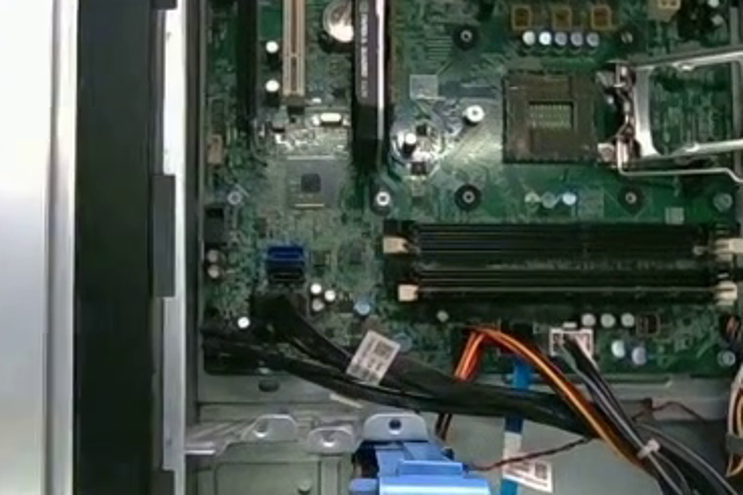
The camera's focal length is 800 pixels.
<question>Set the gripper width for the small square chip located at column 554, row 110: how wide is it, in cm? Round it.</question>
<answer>4 cm</answer>
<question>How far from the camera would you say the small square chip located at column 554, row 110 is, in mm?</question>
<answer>366 mm</answer>
